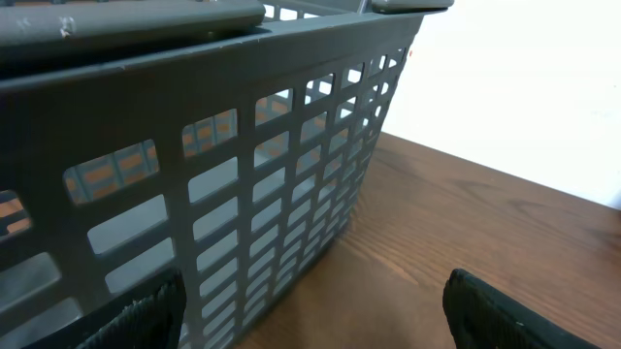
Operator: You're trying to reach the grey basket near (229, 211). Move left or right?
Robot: left
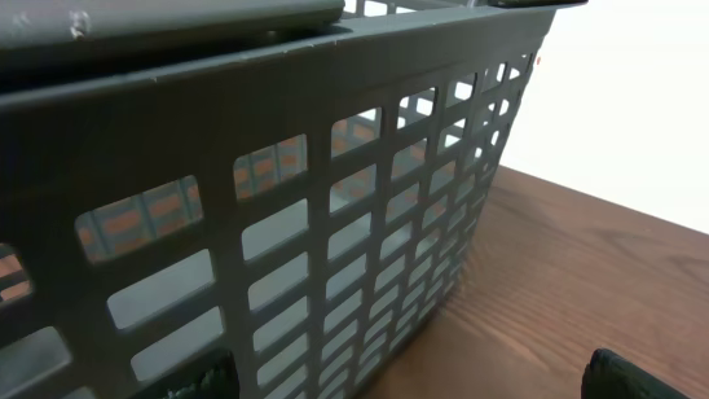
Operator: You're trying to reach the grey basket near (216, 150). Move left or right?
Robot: left
